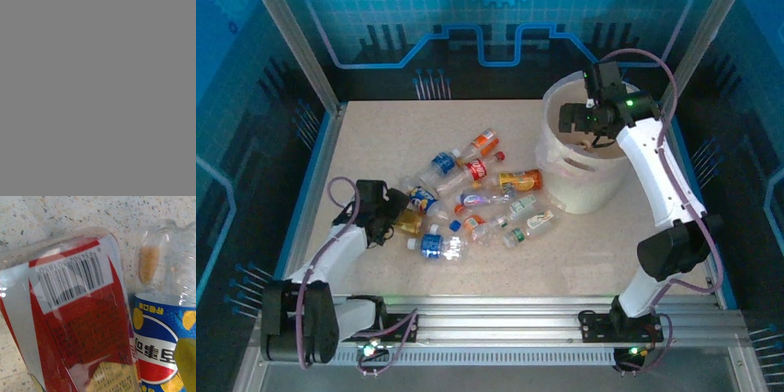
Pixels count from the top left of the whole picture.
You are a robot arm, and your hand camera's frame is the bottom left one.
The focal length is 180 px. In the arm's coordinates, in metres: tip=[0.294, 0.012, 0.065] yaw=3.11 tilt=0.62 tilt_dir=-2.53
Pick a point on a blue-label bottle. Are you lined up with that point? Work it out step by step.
Blue-label bottle: pixel (171, 322)
Going straight down, the gripper lands at: (84, 346)
Gap right in the image ≈ 0.073 m
Gap up in the image ≈ -0.002 m
Image right, in the arm's axes = (cos(yaw), sin(yaw)) = (cos(3.11), sin(3.11)) = (-1.000, 0.032)
Image up, in the arm's axes = (-sin(yaw), cos(yaw)) = (-0.032, -1.000)
Move = gap right · image right + gap up · image up = 0.073 · (-1.000, 0.032) + (-0.002) · (-0.032, -1.000) = (-0.073, 0.004) m
Target = tip + move = (0.294, 0.012) + (-0.073, 0.004) = (0.221, 0.016) m
Distance to move = √((-0.073)² + 0.004²) = 0.073 m
Lined up (within 0.02 m)? 0.073 ≥ 0.02, so no
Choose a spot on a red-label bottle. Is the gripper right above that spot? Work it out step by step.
Red-label bottle: pixel (176, 275)
Going straight down, the gripper lands at: (84, 346)
Gap right in the image ≈ 0.083 m
Gap up in the image ≈ 0.033 m
Image right, in the arm's axes = (cos(yaw), sin(yaw)) = (cos(3.11), sin(3.11)) = (-1.000, 0.032)
Image up, in the arm's axes = (-sin(yaw), cos(yaw)) = (-0.032, -1.000)
Move = gap right · image right + gap up · image up = 0.083 · (-1.000, 0.032) + 0.033 · (-0.032, -1.000) = (-0.084, -0.030) m
Target = tip + move = (0.294, 0.012) + (-0.084, -0.030) = (0.210, -0.018) m
Distance to move = √((-0.084)² + (-0.030)²) = 0.089 m
Lined up (within 0.02 m)? 0.089 ≥ 0.02, so no
